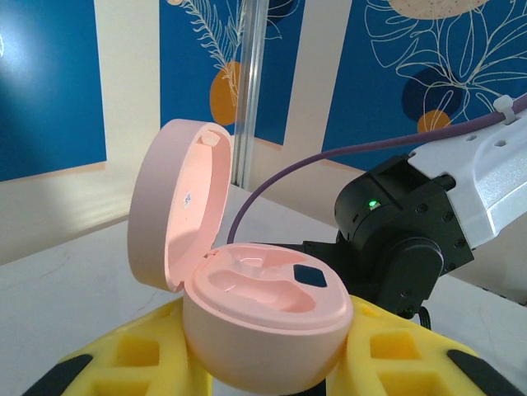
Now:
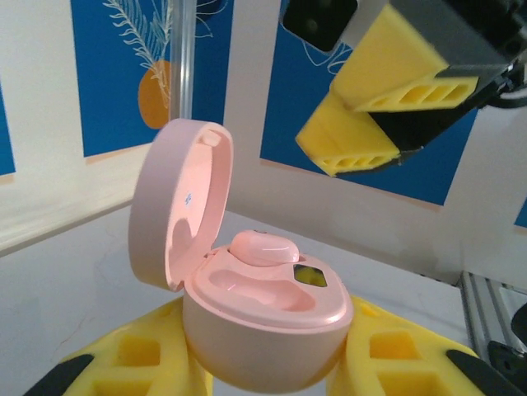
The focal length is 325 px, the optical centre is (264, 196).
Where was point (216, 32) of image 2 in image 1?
[286, 34]
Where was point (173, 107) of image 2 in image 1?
[240, 106]
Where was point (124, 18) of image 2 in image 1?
[203, 24]
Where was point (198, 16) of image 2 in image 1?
[269, 19]
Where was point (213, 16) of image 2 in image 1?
[284, 18]
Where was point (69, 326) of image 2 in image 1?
[144, 296]
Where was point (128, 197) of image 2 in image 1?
hidden
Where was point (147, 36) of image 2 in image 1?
[221, 39]
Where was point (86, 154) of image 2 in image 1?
hidden
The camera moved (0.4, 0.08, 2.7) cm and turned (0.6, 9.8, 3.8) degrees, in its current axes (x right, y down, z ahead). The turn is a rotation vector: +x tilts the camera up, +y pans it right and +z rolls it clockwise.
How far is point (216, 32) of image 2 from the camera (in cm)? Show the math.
Same point in image 1: (286, 34)
Lens distortion: small
Without the rotation = (286, 34) rotated by (-0.6, -9.8, -3.8) degrees = (220, 38)
Parallax in y = 38 - 32 = 6 px, too small to triangulate
Estimated depth ≈ 74.9 cm
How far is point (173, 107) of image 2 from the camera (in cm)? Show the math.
Same point in image 1: (240, 106)
Lens distortion: small
Without the rotation = (240, 106) rotated by (-0.6, -9.8, -3.8) degrees = (177, 111)
Parallax in x = 177 - 173 = 4 px, too small to triangulate
Estimated depth ≈ 82.6 cm
